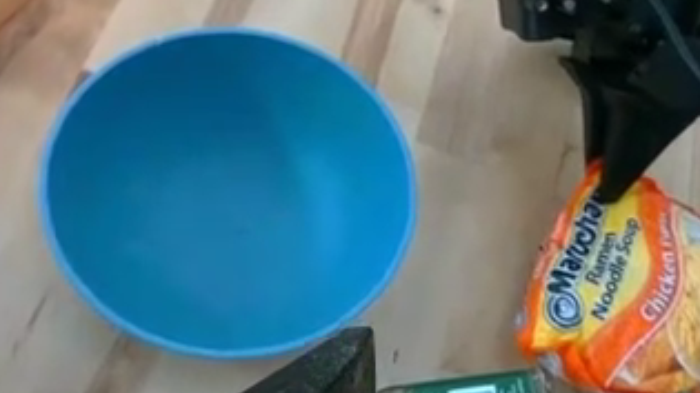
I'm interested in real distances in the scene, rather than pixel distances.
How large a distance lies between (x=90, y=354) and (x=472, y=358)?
18.1cm

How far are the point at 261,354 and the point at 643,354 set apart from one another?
18.9 centimetres

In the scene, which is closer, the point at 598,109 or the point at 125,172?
the point at 125,172

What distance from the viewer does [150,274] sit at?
34.7 cm

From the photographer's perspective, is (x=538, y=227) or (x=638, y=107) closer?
(x=638, y=107)

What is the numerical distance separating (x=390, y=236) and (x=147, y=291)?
0.353ft

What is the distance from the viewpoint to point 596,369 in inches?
13.47

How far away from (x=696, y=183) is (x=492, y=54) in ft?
0.51

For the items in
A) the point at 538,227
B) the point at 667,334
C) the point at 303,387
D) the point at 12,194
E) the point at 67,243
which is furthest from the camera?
the point at 538,227

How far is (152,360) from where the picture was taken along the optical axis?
1.154 feet

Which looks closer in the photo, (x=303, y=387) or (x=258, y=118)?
(x=303, y=387)

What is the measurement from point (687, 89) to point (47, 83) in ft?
1.02

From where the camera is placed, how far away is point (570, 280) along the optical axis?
360mm

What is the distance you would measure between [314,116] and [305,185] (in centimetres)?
3.7

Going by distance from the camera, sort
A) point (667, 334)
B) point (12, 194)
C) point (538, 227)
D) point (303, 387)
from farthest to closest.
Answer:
point (538, 227) → point (12, 194) → point (667, 334) → point (303, 387)

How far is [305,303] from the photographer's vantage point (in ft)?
1.14

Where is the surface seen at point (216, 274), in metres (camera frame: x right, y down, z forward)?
(-0.062, 0.038, 0.361)

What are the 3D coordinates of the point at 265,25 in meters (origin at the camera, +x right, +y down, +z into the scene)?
(-0.045, -0.097, 0.430)

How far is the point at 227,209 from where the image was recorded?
37.4cm

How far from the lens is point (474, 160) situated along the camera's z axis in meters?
0.42

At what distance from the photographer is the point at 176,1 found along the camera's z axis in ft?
1.40

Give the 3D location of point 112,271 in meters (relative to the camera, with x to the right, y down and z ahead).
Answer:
(-0.096, 0.032, 0.322)

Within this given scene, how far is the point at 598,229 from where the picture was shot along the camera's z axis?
0.37 meters
